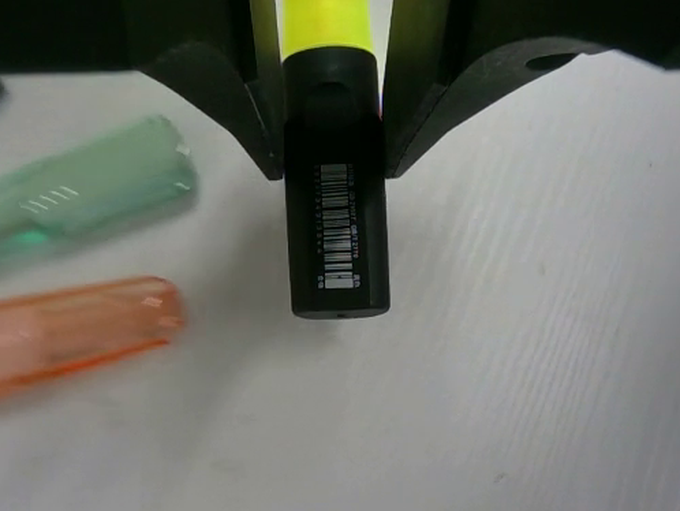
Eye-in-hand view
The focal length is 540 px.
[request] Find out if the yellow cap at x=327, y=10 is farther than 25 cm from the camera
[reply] No
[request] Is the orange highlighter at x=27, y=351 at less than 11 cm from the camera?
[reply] No
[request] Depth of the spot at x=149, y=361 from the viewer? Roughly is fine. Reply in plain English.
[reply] Somewhere near 15 cm.
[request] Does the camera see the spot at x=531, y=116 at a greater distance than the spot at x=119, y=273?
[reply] Yes
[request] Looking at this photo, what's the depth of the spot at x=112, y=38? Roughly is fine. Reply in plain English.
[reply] It's 3 cm away.
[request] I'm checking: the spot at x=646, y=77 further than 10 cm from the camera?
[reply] Yes
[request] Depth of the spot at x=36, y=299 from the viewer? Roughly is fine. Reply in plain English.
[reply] Roughly 14 cm from the viewpoint.
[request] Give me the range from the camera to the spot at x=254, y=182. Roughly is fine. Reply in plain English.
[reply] Close to 17 cm.
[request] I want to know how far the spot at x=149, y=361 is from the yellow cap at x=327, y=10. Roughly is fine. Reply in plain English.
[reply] About 10 cm, straight-line.
